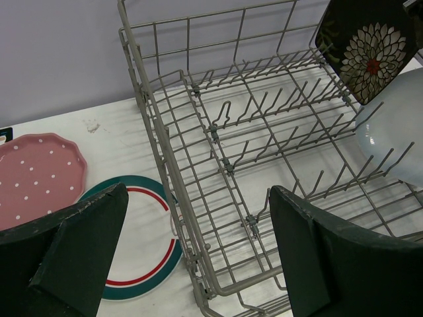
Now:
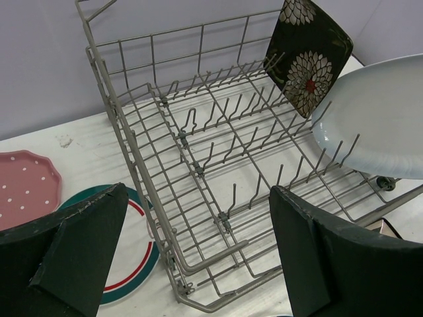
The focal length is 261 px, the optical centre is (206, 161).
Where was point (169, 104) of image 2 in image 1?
[201, 93]
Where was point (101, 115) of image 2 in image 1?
[130, 100]
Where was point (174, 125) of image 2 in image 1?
[205, 116]
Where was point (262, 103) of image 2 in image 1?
[302, 99]
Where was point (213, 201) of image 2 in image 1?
[241, 202]
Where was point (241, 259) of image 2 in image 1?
[267, 267]
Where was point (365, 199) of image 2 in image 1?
[410, 214]
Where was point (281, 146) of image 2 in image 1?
[318, 147]
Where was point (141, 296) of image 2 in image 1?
[160, 295]
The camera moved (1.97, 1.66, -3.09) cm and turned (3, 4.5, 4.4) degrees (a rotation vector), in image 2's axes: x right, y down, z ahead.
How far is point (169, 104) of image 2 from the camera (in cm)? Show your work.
Match in image 1: (201, 93)
Lens distortion: small
Corrected for the turn = (201, 93) rotated by (-3, -4.5, -4.4) degrees = (176, 108)
Parallax in x = 176 - 169 = 7 px, too small to triangulate
Depth by eye ≈ 59.4 cm
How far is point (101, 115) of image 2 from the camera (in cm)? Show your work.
Match in image 1: (130, 100)
Lens distortion: small
Corrected for the turn = (130, 100) rotated by (-3, -4.5, -4.4) degrees = (104, 120)
Parallax in y = 120 - 115 = 5 px, too small to triangulate
Depth by eye ≈ 58.3 cm
